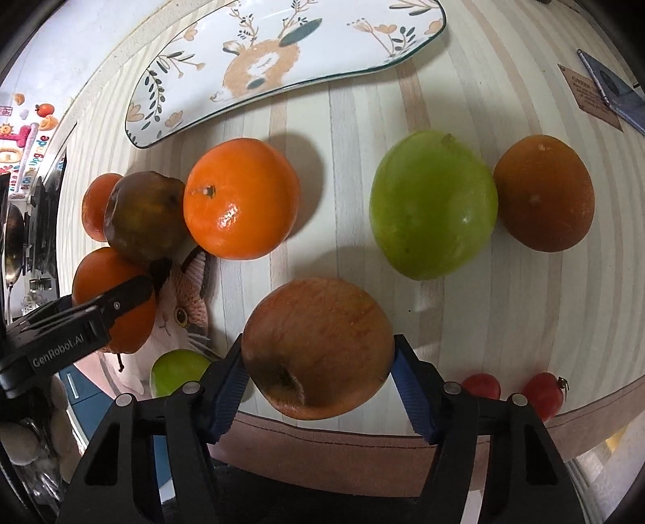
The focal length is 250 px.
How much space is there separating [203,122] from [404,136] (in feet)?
0.480

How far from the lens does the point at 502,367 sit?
4.29 inches

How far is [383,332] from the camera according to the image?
8.7 centimetres

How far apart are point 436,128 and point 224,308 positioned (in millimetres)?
171

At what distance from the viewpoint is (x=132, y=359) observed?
20.2cm

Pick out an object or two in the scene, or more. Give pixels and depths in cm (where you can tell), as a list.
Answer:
- phone (605,88)
- small green apple (177,370): 12.9 cm
- reddish-yellow apple (318,346): 7.6 cm
- mandarin (241,198): 9.6 cm
- cat-patterned mat (181,318): 16.9 cm
- long deer-patterned plate (322,60): 11.5 cm

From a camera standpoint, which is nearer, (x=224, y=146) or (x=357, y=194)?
(x=224, y=146)

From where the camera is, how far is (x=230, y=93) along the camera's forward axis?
0.134 metres

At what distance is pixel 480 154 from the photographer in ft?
0.344

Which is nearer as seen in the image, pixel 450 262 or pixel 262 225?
pixel 450 262

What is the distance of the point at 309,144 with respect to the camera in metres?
0.131

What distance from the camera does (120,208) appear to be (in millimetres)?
108

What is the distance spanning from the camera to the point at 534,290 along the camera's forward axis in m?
0.101

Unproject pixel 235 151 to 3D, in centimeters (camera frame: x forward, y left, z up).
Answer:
(9.6, 3.8, 5.4)

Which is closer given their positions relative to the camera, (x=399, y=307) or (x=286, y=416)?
(x=399, y=307)

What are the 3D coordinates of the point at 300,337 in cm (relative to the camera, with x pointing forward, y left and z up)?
(7.7, 0.6, -2.0)

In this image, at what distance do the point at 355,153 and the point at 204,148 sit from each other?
0.366 ft

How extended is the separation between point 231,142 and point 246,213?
0.128 ft
